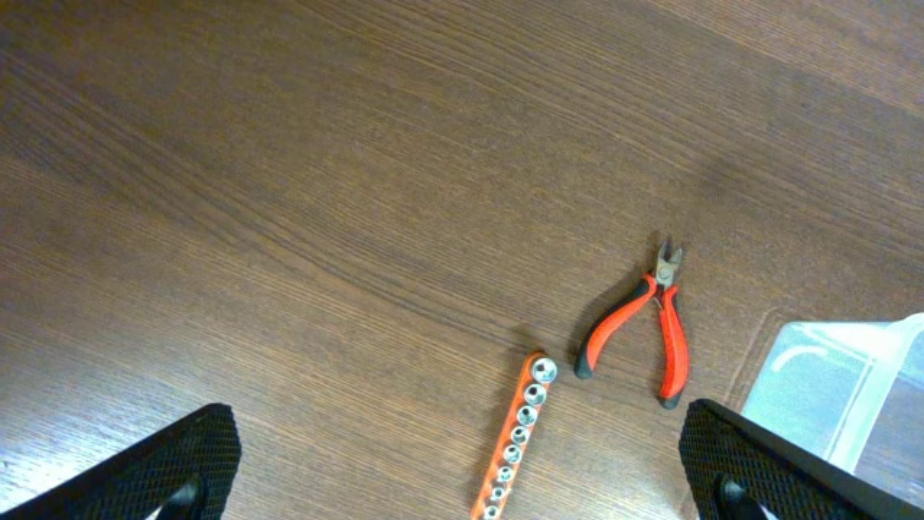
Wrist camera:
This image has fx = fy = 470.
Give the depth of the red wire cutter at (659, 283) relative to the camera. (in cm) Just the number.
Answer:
31.7
